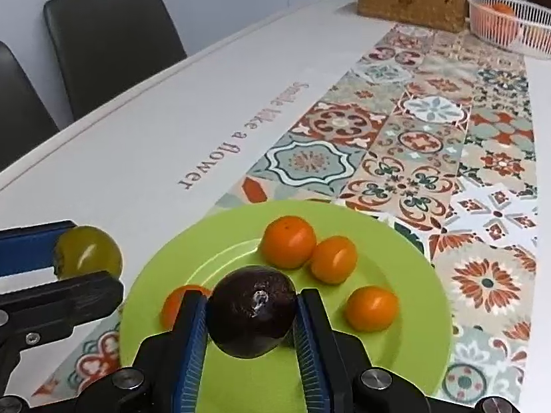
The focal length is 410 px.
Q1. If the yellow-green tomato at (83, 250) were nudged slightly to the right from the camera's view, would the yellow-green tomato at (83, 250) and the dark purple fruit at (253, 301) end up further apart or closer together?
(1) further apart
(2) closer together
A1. 2

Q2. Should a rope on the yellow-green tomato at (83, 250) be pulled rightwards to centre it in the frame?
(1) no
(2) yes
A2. 2

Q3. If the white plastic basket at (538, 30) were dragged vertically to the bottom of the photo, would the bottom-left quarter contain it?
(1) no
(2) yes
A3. 1

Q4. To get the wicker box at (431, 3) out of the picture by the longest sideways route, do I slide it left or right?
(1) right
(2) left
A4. 2

